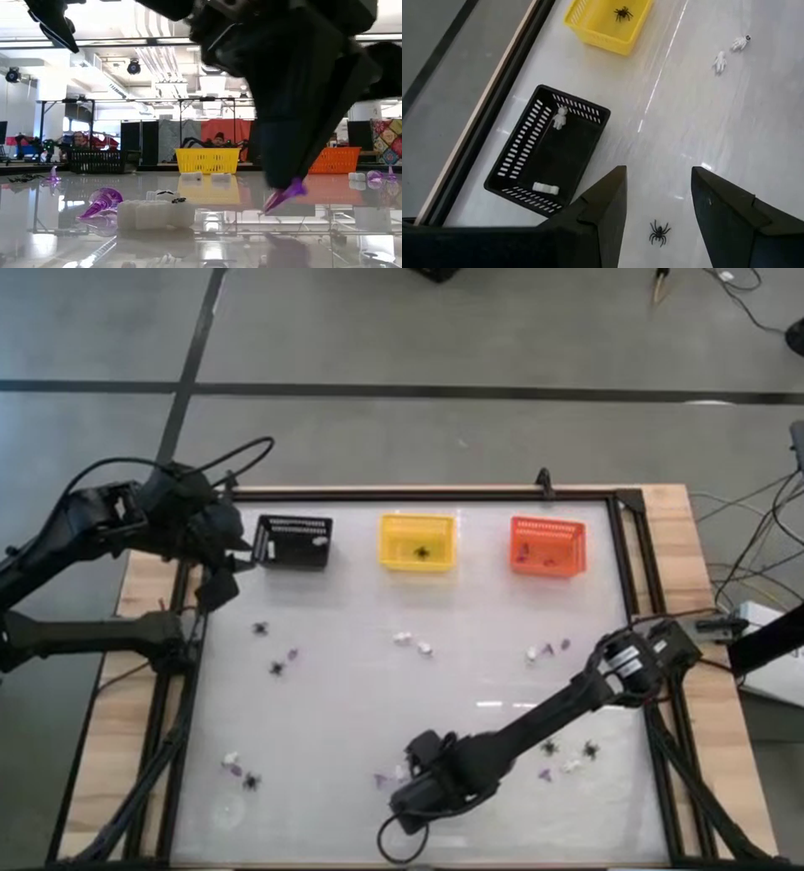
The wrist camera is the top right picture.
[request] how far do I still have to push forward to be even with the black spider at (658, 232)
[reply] Roughly 6.9 in.
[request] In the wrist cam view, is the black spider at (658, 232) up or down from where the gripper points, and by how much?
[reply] That's 7.4 in down, gripper frame.
